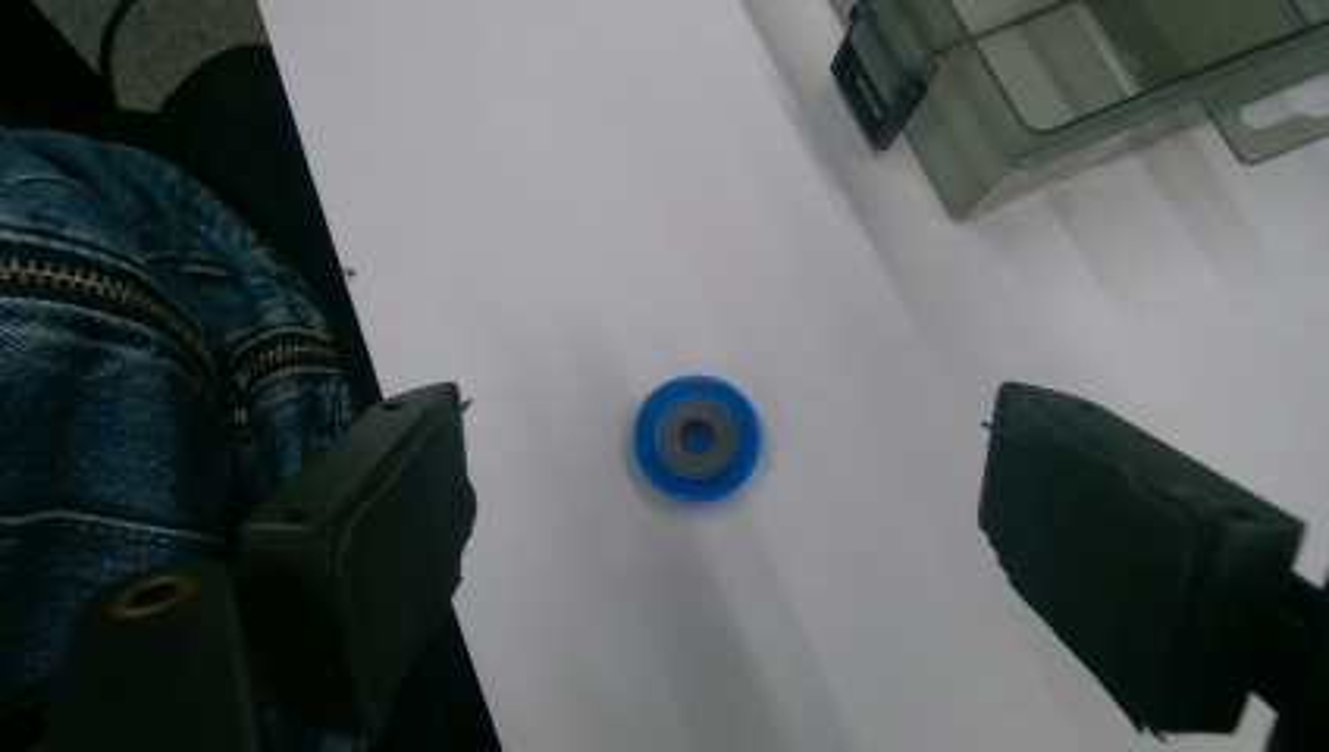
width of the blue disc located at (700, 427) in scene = 29mm
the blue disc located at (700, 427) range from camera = 158mm
